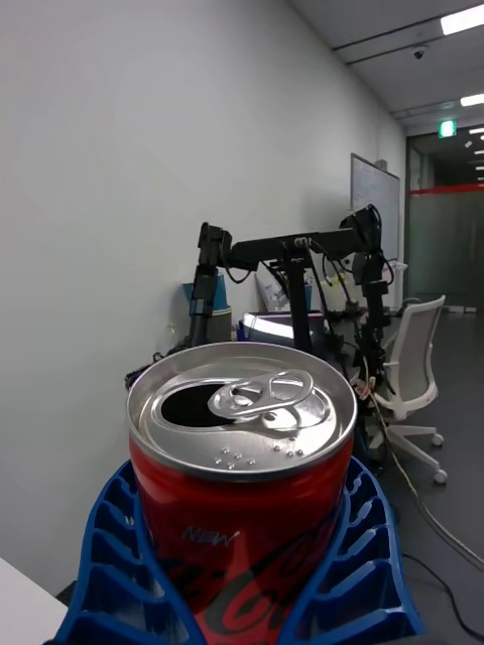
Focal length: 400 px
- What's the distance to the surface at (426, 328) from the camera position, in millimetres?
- 2035 mm
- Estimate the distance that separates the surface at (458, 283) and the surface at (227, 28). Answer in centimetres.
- 528.9 cm
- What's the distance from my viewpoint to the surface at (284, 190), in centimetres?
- 272.5 cm
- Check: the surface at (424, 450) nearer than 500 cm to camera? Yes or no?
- yes
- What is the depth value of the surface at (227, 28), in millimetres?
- 2064 mm
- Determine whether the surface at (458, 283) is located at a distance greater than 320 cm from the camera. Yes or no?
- yes
